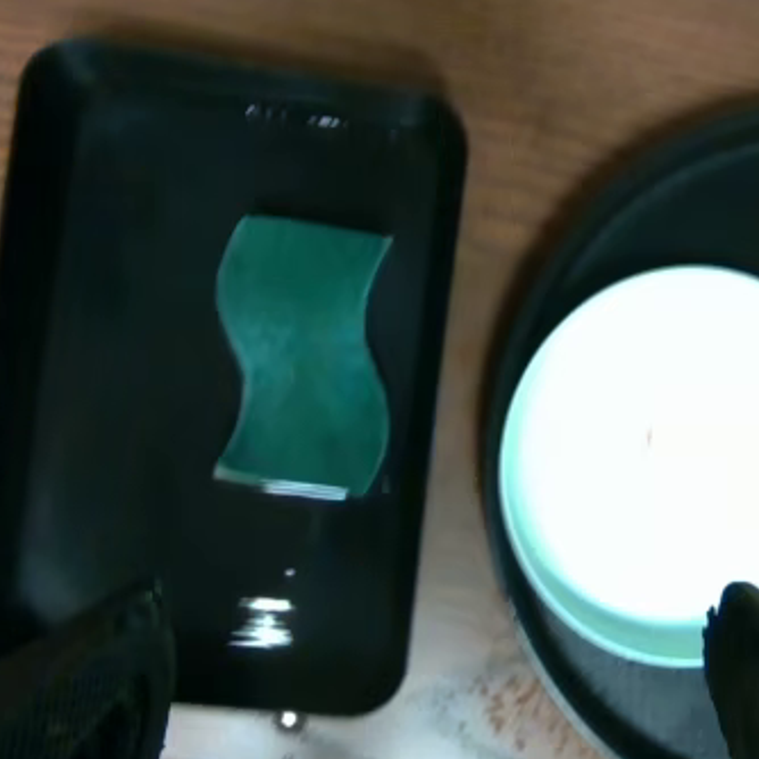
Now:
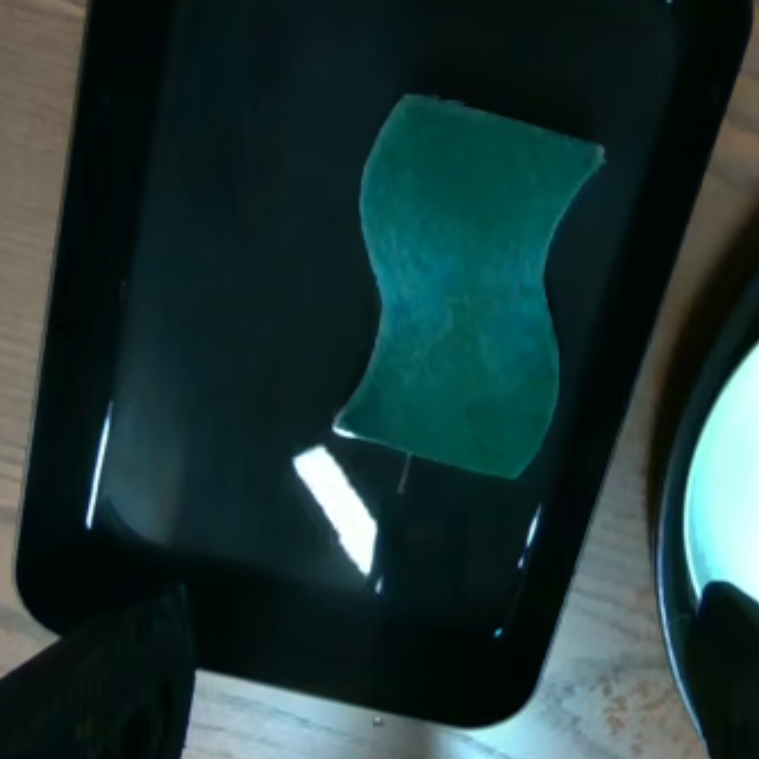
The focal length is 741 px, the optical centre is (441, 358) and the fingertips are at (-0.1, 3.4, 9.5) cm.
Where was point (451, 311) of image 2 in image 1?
[294, 369]
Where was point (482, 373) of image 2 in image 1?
[325, 413]
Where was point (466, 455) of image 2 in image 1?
[321, 477]
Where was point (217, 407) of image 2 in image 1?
[118, 476]
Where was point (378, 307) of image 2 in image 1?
[241, 375]
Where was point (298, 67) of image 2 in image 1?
[164, 208]
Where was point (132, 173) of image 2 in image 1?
[40, 302]
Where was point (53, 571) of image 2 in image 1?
out of view
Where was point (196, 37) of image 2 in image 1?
[87, 196]
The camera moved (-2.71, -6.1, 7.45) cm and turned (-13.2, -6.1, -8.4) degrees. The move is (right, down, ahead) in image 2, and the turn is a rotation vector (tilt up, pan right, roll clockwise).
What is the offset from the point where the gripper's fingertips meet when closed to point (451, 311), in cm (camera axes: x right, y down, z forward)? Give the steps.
Same point in image 1: (294, 369)
Lens distortion: small
Corrected for the turn = (294, 369) rotated by (13.2, 6.1, 8.4) degrees = (385, 181)
Parallax in y = 181 − 311 = -130 px
Pixels from centre = 181 − 358 = -177 px
Depth = (focal length × move down − pixels from centre × move ahead) ÷ parallax = (741 × (-6.1) − (-177) × 7.45) ÷ (-130) = (-4520.1 − (-1318.65)) ÷ (-130) = -3201.45 ÷ (-130) = 24.6 cm
Right of the camera = (x − centre x) × depth ÷ focal length = (451 − 441) × 24.6 ÷ 741 = 0.3 cm
Down from the camera = (y − centre y) × depth ÷ focal length = (311 − 358) × 24.6 ÷ 741 = -1.6 cm
From the fingertips = (right, down, depth) − fingertips = (0.3, -1.6, 24.6) − (-0.1, 3.4, 9.5) = (0.4, -5.0, 15.1) cm
Between the fingers? no
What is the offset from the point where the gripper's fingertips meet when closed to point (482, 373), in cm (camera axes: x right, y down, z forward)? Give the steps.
Same point in image 1: (325, 413)
Lens distortion: small
Corrected for the turn = (325, 413) rotated by (13.2, 6.1, 8.4) degrees = (410, 230)
Parallax in y = 230 − 373 = -143 px
Pixels from centre = 230 − 358 = -128 px
Depth = (focal length × move down − pixels from centre × move ahead) ÷ parallax = (741 × (-6.1) − (-128) × 7.45) ÷ (-143) = (-4520.1 − (-953.6)) ÷ (-143) = -3566.5 ÷ (-143) = 24.9 cm
Right of the camera = (x − centre x) × depth ÷ focal length = (482 − 441) × 24.9 ÷ 741 = 1.4 cm
Down from the camera = (y − centre y) × depth ÷ focal length = (373 − 358) × 24.9 ÷ 741 = 0.5 cm
From the fingertips = (right, down, depth) − fingertips = (1.4, 0.5, 24.9) − (-0.1, 3.4, 9.5) = (1.5, -2.9, 15.4) cm
Between the fingers? no
